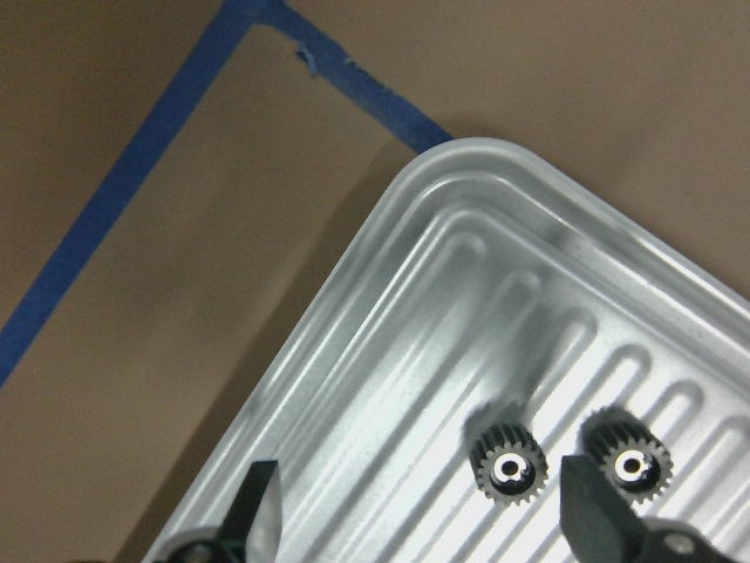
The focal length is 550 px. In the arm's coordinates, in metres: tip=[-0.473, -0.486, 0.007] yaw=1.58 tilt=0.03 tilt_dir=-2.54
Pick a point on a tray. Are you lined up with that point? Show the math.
Tray: at (387, 276)
Spot straight below the gripper: (415, 464)
Offset right in the image ≈ -0.008 m
Offset up in the image ≈ 0.059 m
Image right, in the arm's axes = (cos(yaw), sin(yaw)) = (cos(1.58), sin(1.58)) = (-0.009, 1.000)
Image up, in the arm's axes = (-sin(yaw), cos(yaw)) = (-1.000, -0.009)
Move = offset right × image right + offset up × image up = -0.008 × (-0.009, 1.000) + 0.059 × (-1.000, -0.009) = (-0.059, -0.009) m
Target = tip + move = (-0.473, -0.486) + (-0.059, -0.009) = (-0.532, -0.495) m
Length of the move = √((-0.059)² + (-0.009)²) = 0.060 m
Lined up (within 0.02 m)? 0.060 ≥ 0.02, so no
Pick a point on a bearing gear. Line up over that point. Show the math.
Bearing gear: at (509, 466)
Spot straight below the gripper: (415, 464)
Offset right in the image ≈ 0.027 m
Offset up in the image ≈ 0.002 m
Image right, in the arm's axes = (cos(yaw), sin(yaw)) = (cos(1.58), sin(1.58)) = (-0.009, 1.000)
Image up, in the arm's axes = (-sin(yaw), cos(yaw)) = (-1.000, -0.009)
Move = offset right × image right + offset up × image up = 0.027 × (-0.009, 1.000) + 0.002 × (-1.000, -0.009) = (-0.002, 0.027) m
Target = tip + move = (-0.473, -0.486) + (-0.002, 0.027) = (-0.475, -0.459) m
Length of the move = √((-0.002)² + 0.027²) = 0.027 m
Already lined up (within 0.02 m)? 0.027 ≥ 0.02, so no
